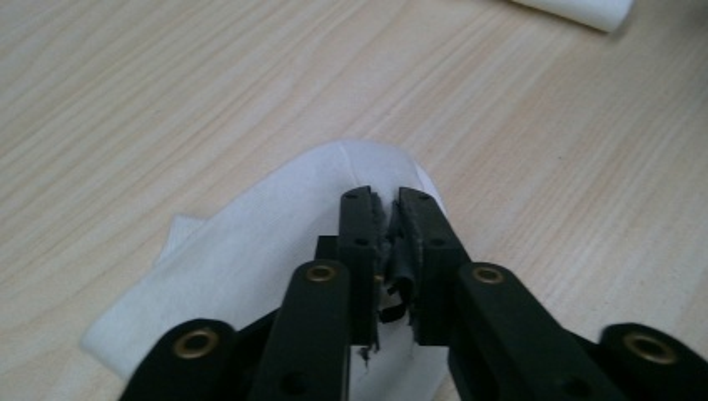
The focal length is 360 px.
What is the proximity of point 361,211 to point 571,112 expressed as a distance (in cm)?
10.6

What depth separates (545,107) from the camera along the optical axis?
14.4 centimetres

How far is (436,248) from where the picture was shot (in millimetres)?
76

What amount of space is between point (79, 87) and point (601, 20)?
0.22 metres

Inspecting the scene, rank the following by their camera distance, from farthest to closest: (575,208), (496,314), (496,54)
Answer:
(496,54), (575,208), (496,314)

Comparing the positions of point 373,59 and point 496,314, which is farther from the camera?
point 373,59

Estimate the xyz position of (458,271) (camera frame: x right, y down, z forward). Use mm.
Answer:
(21, 14, 74)

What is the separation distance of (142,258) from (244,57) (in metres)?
0.09

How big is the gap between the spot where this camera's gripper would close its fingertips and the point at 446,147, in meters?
0.04

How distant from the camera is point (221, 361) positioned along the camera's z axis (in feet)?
0.18

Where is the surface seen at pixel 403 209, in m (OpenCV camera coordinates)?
(0.013, 0.002, 0.096)

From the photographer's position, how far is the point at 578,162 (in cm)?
13.5

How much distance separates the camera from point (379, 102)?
14.7 centimetres

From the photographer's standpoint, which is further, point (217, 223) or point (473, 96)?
point (473, 96)

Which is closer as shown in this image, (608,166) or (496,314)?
(496,314)

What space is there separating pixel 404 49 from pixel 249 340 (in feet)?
0.45

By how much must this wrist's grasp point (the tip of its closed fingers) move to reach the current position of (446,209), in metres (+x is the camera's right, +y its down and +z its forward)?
(0.023, -0.004, 0.016)

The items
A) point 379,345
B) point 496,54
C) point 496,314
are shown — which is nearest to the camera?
point 496,314

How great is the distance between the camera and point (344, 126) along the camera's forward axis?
0.14 meters

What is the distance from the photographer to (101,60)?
0.521 feet

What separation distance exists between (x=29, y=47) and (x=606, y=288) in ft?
0.83

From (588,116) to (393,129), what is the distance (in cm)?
7.8

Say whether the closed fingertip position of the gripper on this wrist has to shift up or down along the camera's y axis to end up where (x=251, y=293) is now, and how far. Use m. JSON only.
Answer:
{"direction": "down", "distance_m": 0.018}

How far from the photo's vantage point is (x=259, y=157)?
13.9 centimetres

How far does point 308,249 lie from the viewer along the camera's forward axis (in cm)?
10.4

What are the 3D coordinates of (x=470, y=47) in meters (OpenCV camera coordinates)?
(0.050, -0.067, 0.157)

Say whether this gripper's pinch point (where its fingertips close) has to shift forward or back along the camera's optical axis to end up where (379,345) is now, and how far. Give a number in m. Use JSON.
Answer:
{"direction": "back", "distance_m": 0.021}
